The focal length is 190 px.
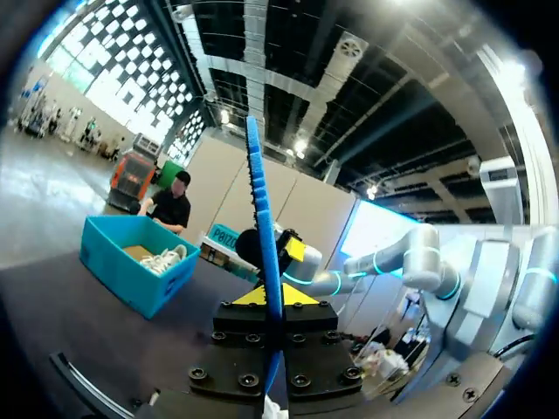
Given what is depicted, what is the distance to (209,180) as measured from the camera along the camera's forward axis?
2443mm

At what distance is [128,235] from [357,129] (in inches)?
247.09

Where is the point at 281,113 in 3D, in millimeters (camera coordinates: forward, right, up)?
(6318, 142, 3858)

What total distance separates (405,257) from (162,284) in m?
0.65

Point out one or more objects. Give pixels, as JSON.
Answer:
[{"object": "insole", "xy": [263, 201]}]

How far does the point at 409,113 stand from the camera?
130.05 inches

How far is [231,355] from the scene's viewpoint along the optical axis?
0.185ft

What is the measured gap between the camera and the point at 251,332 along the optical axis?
0.240 ft

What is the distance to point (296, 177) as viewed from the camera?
236.3 centimetres

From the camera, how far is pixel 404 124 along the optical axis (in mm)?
3672

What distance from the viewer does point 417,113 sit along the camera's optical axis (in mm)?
3099

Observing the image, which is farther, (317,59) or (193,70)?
(193,70)

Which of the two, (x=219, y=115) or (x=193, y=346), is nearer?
(x=193, y=346)

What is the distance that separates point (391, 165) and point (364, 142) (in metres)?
1.31

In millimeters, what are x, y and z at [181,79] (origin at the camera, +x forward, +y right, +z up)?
(5191, -3886, 5393)

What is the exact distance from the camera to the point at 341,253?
216.5cm

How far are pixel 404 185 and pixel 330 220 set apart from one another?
216.00 inches

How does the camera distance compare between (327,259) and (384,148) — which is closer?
(327,259)
